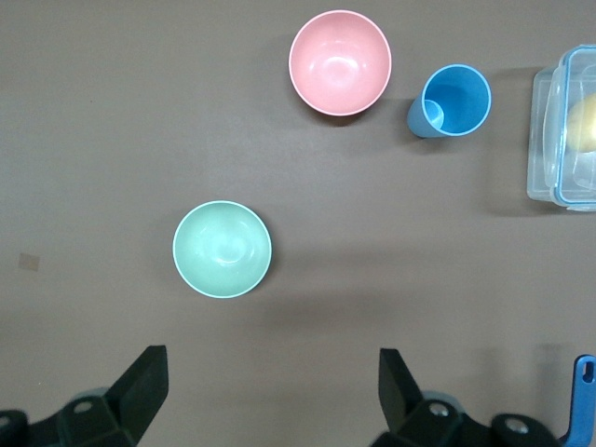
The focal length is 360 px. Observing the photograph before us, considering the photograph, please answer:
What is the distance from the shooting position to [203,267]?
52.6 centimetres

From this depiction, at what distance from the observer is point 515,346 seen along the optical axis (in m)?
0.562

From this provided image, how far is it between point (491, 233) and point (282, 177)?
0.328 meters

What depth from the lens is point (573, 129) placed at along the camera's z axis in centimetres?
48.1

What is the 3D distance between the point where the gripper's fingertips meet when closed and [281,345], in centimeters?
41.7

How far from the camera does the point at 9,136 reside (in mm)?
529

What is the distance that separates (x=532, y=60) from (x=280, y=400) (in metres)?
0.640

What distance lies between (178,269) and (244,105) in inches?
10.47

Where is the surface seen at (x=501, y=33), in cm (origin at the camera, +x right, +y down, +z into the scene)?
(29.4, -27.9, 52.1)

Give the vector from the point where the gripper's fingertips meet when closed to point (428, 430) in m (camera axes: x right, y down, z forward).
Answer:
(0.045, -0.005, -0.069)

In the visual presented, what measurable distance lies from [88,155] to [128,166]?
6.1 centimetres

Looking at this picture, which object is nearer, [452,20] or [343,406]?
[452,20]

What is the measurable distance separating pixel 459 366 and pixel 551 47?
1.639ft

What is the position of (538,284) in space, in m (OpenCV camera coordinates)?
(0.369, 0.092, 0.553)

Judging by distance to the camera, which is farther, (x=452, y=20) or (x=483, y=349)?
(x=483, y=349)

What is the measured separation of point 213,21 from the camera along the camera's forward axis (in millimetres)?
518

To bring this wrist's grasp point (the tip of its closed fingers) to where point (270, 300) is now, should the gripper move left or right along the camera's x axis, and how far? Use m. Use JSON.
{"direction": "left", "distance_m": 0.035}

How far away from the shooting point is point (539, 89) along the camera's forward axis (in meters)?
0.515

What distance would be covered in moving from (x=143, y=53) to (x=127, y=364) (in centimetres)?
47.3

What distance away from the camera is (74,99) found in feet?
1.724

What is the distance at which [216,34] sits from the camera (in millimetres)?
519

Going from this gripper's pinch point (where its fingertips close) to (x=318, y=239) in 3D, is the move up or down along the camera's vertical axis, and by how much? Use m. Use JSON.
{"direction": "up", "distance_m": 0.037}

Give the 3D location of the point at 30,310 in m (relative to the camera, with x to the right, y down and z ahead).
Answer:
(-0.417, 0.132, 0.551)

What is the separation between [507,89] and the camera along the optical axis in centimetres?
52.8
